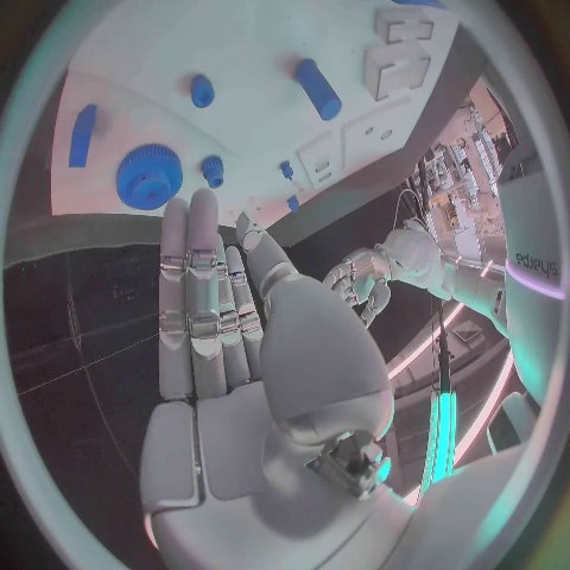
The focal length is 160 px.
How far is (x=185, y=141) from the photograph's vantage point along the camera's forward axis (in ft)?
0.33

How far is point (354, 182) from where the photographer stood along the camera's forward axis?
1.157ft

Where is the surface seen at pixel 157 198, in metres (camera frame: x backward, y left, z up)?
(-0.111, 0.109, 0.061)

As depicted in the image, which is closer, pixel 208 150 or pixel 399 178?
pixel 208 150

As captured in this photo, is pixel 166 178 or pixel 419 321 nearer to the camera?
pixel 166 178

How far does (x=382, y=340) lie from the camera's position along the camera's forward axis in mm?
1137

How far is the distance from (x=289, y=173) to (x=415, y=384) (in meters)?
3.68

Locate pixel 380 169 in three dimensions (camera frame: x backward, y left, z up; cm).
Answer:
(-32.3, -25.7, 23.6)

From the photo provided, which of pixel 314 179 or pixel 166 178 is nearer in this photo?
pixel 166 178

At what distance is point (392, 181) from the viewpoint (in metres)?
0.46

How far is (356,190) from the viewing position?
418 mm

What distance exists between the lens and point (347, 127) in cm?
15.9

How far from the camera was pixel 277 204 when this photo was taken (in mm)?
306

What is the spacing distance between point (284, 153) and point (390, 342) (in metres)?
1.44

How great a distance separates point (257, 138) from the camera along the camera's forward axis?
0.13m

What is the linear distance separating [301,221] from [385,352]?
1222 millimetres

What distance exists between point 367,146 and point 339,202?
260 mm
